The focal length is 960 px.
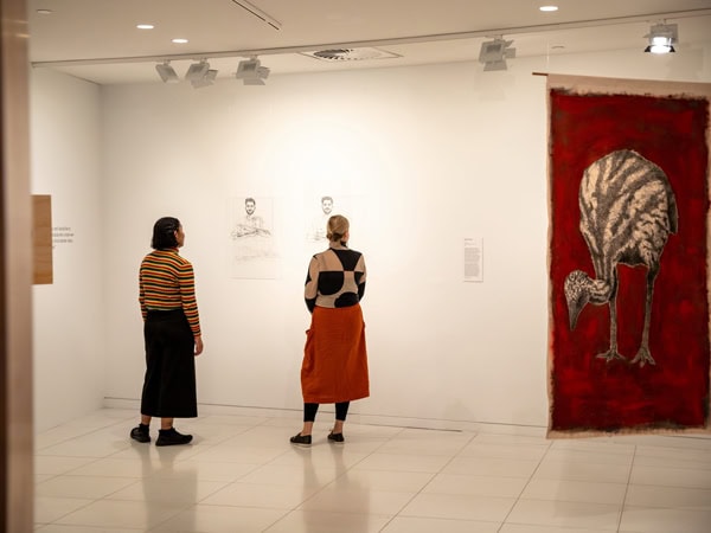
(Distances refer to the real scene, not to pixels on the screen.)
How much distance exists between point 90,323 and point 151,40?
10.7 ft

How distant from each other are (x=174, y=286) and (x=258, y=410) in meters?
1.96

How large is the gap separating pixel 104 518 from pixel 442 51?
4.39 m

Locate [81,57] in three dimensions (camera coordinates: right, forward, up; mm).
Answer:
(-2246, 7859, 1713)

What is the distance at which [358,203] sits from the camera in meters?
8.59

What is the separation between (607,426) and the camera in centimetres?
569

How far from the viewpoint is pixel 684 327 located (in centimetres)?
560

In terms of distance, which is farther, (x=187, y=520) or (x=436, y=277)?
(x=436, y=277)

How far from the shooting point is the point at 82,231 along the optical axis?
30.1 feet

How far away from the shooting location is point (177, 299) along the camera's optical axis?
762 centimetres

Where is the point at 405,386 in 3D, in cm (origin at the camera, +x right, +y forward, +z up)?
(45, 852, -107)

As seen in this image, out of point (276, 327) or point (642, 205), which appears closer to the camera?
point (642, 205)

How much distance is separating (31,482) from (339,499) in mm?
4329

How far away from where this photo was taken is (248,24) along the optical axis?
655cm

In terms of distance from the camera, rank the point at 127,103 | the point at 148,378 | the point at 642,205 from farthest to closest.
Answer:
the point at 127,103 > the point at 148,378 > the point at 642,205

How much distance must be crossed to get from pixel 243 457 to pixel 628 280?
332cm

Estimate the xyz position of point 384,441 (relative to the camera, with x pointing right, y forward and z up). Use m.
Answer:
(0.24, 7.95, -1.45)

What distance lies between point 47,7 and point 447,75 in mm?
3536

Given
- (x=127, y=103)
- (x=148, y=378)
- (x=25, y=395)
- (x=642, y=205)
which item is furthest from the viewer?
(x=127, y=103)

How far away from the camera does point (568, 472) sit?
6.83 metres

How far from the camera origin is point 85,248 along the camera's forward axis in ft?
30.2

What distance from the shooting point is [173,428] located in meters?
8.09

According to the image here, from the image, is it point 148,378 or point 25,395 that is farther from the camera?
point 148,378
